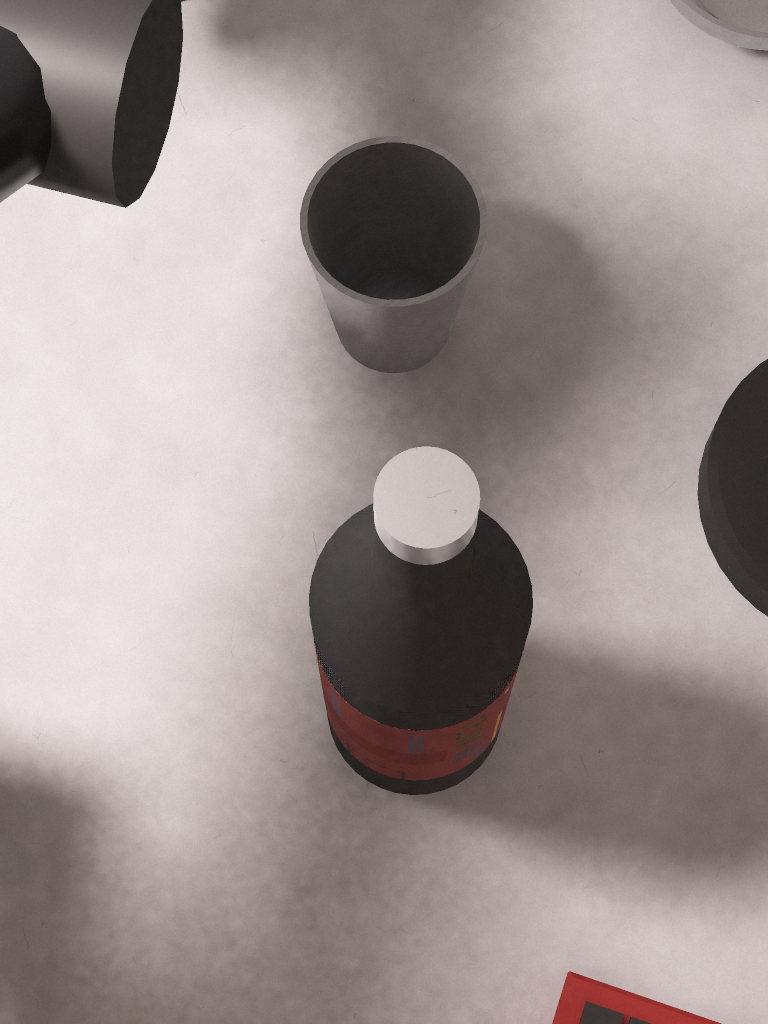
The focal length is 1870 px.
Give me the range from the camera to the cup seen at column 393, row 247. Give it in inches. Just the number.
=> 33.6
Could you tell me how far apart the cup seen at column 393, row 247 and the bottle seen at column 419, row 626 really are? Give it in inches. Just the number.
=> 12.1
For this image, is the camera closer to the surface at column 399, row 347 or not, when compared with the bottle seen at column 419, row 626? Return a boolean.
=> false
